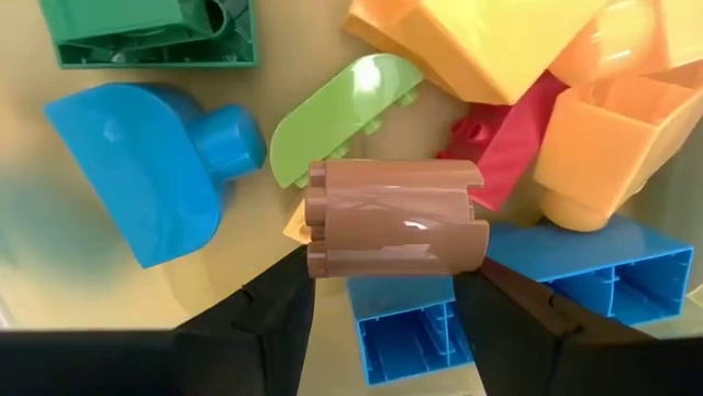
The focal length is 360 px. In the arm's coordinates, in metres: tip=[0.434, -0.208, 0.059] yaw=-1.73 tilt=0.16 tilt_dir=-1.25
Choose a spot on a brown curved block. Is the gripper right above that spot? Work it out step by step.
Brown curved block: pixel (395, 216)
Where the gripper would land: (355, 202)
Gap right in the image ≈ -0.003 m
Gap up in the image ≈ 0.022 m (measured parallel to the ground, though from here the point appears below the landing spot)
Image right, in the arm's axes = (cos(yaw), sin(yaw)) = (cos(-1.73), sin(-1.73)) = (-0.159, -0.987)
Image up, in the arm's axes = (-sin(yaw), cos(yaw)) = (0.987, -0.159)
Move = gap right × image right + gap up × image up = -0.003 × (-0.159, -0.987) + 0.022 × (0.987, -0.159) = (0.022, -0.001) m
Target = tip + move = (0.434, -0.208) + (0.022, -0.001) = (0.456, -0.209) m
Length of the move = √(0.022² + (-0.001)²) = 0.022 m
Lined up (within 0.02 m)? 0.022 ≥ 0.02, so no
